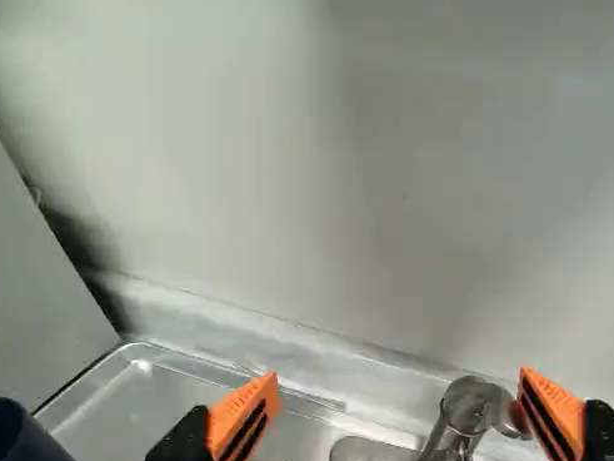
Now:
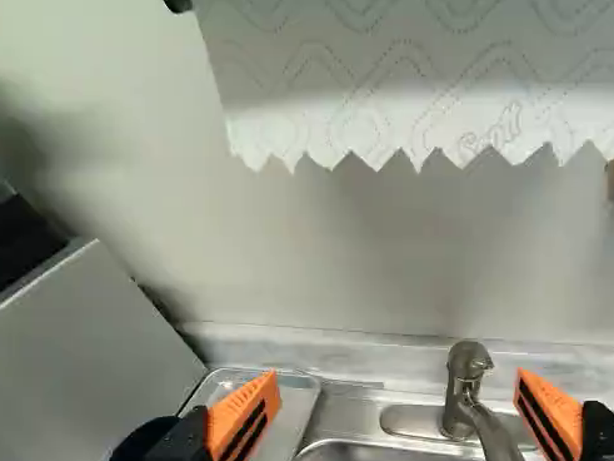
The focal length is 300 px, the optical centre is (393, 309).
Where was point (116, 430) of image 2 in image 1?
out of view
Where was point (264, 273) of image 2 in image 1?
[215, 226]
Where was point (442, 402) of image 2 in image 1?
[414, 446]
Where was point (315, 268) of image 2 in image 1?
[286, 234]
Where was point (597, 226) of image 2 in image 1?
out of view
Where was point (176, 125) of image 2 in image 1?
out of view
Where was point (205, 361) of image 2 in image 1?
[120, 328]
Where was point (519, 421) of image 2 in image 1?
out of view
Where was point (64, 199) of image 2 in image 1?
out of view
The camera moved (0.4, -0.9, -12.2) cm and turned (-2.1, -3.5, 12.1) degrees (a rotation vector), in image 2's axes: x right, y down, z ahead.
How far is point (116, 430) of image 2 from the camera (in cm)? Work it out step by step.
In image 1: out of view, so can't triangulate
Depth by eye: about 42.2 cm
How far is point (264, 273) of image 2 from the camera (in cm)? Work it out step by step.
In image 1: (215, 226)
Lens distortion: small
Without the rotation = (215, 226) rotated by (2.1, 3.5, -12.1) degrees = (223, 254)
Parallax in x = 223 - 264 = -41 px
Pixels from centre = 223 - 393 = -170 px
Depth = (focal length * move right - pixels from centre * move ahead) / parallax = (300 * 0.4 - (-170) * (-12.2)) / (-41) = (120 - 2074) / (-41) = -1954 / (-41) = 47.7 cm
